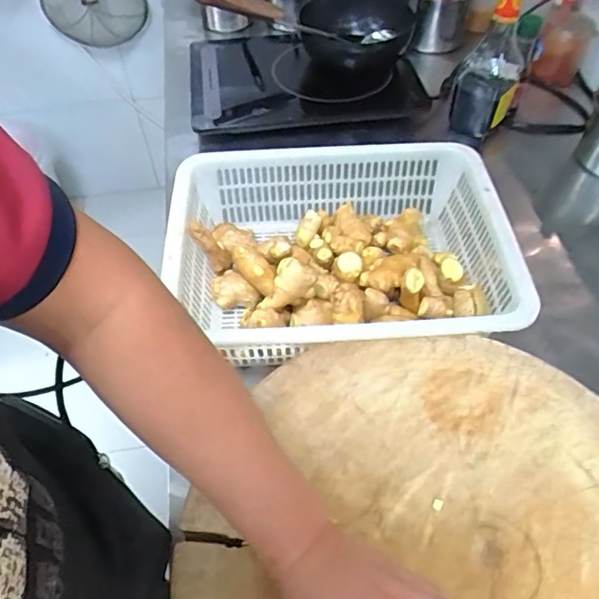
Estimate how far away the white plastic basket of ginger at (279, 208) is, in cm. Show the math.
Opposite edges: (161, 272), (519, 244)
Physical size ≈ 44.1 cm
Size in the image = sqrt((519 - 161)^2 + (272 - 244)^2) = 359 px
Focal length ≈ 530 px
Depth = focal length * physical size / size in the image = 530 * 44.1 / 359 = 65.1 cm
